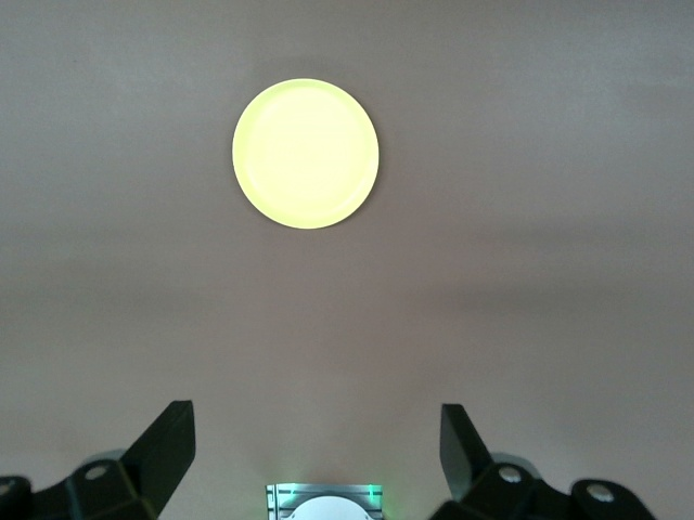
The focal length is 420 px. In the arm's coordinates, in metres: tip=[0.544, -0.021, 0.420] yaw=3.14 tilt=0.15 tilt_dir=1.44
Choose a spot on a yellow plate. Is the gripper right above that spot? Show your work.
Yellow plate: pixel (305, 151)
Spot straight below the gripper: (344, 223)
Error right in the image ≈ -0.048 m
Error up in the image ≈ 0.097 m
Image right, in the arm's axes = (cos(yaw), sin(yaw)) = (cos(3.14), sin(3.14)) = (-1.000, 0.002)
Image up, in the arm's axes = (-sin(yaw), cos(yaw)) = (-0.002, -1.000)
Move = error right × image right + error up × image up = -0.048 × (-1.000, 0.002) + 0.097 × (-0.002, -1.000) = (0.048, -0.097) m
Goal = tip + move = (0.544, -0.021) + (0.048, -0.097) = (0.592, -0.118) m
Length of the move = √(0.048² + (-0.097)²) = 0.108 m
Lined up (within 0.02 m)? 0.108 ≥ 0.02, so no
